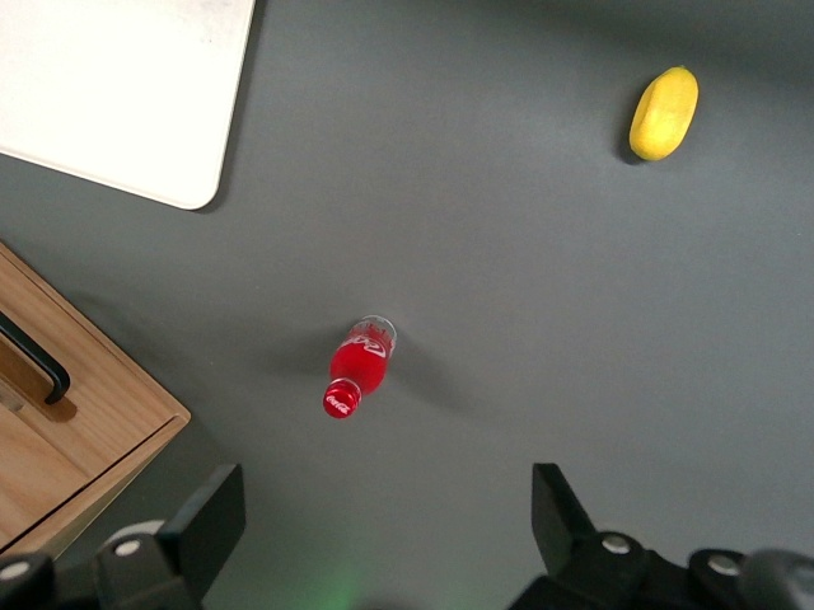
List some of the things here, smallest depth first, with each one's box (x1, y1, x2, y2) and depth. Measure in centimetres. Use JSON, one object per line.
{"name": "wooden drawer cabinet", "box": [0, 244, 190, 554], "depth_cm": 43.9}
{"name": "red soda bottle", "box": [323, 315, 397, 418], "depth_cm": 44.3}
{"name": "yellow mango", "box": [630, 66, 698, 161], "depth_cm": 47.0}
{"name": "white rectangular board", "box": [0, 0, 254, 210], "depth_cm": 53.0}

